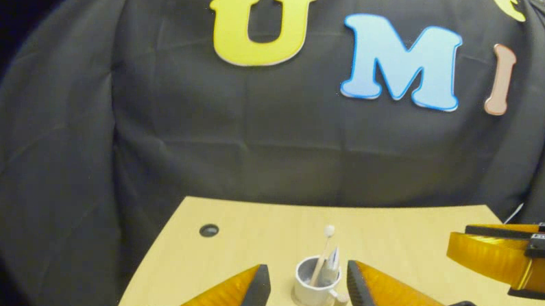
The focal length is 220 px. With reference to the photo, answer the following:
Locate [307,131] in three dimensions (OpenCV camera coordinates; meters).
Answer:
(0.089, -0.063, 0.559)

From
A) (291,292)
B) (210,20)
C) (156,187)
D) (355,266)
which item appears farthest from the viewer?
(156,187)

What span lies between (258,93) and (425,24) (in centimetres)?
49.0

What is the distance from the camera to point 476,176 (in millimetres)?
458

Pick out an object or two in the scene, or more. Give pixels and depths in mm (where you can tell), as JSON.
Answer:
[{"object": "cup", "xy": [312, 291], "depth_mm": 263}, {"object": "toothbrush", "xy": [321, 260]}]

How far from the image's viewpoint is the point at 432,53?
0.393 meters

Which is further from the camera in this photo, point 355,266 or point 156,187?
point 156,187

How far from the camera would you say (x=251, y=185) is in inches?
25.64

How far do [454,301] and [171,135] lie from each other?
2.934ft

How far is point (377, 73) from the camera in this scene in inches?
18.01

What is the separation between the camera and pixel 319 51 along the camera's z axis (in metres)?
0.466

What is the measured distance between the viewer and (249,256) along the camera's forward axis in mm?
438

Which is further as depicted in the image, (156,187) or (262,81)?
(156,187)

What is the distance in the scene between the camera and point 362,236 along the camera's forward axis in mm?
470

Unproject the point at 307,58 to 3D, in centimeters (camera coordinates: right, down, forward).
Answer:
(7.6, -26.0, 47.9)

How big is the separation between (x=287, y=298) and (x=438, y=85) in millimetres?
667

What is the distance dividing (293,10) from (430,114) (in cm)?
47.3

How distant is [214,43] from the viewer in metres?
0.492
